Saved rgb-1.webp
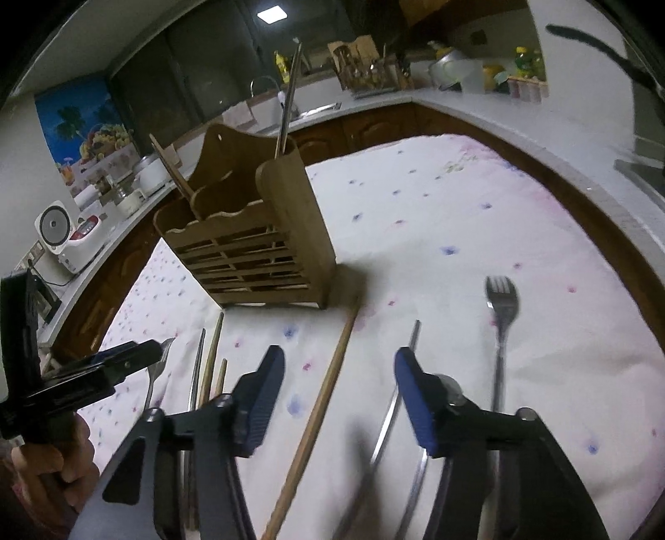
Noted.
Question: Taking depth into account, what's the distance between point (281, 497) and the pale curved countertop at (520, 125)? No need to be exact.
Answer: 65 centimetres

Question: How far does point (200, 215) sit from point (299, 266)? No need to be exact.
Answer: 9 centimetres

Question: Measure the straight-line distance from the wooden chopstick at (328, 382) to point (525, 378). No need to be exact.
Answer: 14 centimetres

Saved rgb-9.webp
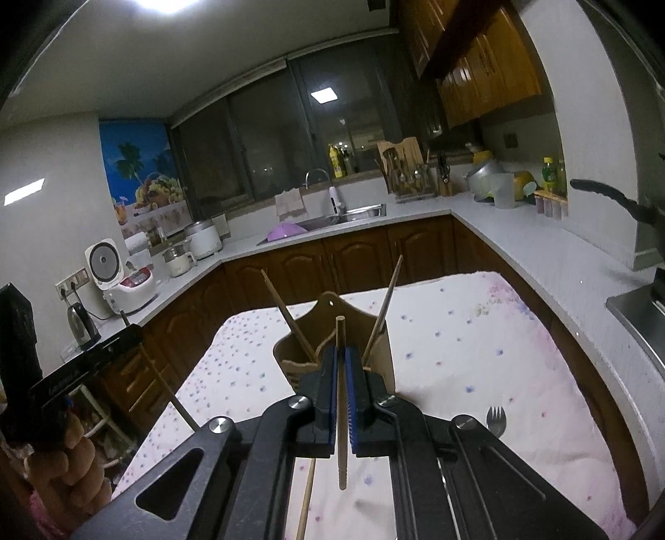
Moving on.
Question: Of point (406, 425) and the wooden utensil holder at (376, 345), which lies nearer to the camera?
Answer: point (406, 425)

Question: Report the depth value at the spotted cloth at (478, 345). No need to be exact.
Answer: 41 centimetres

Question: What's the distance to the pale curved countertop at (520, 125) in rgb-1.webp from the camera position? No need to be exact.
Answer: 34 centimetres

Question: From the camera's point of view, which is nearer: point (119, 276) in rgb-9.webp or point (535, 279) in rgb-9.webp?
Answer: point (535, 279) in rgb-9.webp

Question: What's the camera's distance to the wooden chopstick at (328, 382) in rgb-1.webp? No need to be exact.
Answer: 18 centimetres

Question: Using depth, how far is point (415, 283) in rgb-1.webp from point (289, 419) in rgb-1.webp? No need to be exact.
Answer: 16 centimetres

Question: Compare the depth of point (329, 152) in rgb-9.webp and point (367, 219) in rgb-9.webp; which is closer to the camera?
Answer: point (367, 219) in rgb-9.webp

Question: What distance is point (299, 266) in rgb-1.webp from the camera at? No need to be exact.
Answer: 20 centimetres

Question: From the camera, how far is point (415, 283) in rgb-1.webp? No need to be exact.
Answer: 22 centimetres

